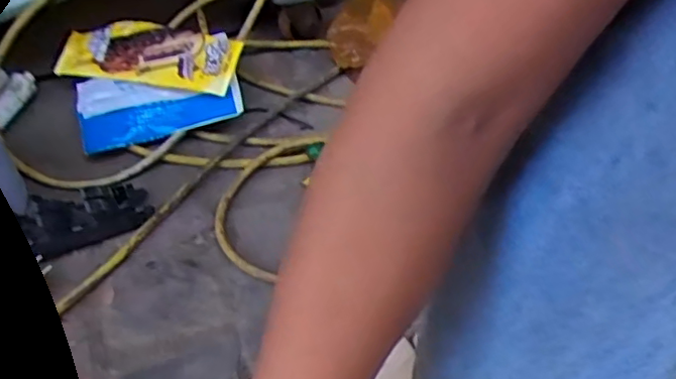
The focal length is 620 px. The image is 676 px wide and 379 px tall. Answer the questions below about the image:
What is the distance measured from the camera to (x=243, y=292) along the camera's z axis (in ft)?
1.86

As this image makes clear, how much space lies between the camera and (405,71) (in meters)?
0.23

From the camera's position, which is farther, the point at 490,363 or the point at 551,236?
the point at 490,363

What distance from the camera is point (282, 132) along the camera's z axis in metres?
0.68

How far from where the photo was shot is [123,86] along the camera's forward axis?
2.280ft

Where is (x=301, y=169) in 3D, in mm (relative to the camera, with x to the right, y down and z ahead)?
(-39, -21, 659)

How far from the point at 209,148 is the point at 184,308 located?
0.20 m

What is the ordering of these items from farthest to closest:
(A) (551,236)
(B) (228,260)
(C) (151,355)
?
(B) (228,260), (C) (151,355), (A) (551,236)

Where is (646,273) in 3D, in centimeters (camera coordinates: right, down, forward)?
(12.5, 3.4, 25.0)

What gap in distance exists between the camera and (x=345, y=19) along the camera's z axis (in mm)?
707

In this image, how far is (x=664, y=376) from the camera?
280 millimetres

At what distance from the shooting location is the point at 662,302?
0.26m

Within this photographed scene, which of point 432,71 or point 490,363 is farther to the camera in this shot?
point 490,363

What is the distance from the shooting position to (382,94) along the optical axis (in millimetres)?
239

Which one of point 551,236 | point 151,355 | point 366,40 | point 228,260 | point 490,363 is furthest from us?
point 366,40

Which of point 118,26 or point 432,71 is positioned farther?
point 118,26

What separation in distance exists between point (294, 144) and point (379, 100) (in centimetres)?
43.1

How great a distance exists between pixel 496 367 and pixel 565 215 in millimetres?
92

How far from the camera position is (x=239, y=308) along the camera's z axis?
55.7 cm

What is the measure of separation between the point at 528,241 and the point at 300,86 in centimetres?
49.0

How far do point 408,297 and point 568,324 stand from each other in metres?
0.07

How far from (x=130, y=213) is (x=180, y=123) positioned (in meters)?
0.13

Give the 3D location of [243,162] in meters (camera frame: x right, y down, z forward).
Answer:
(-0.100, -0.028, 0.657)
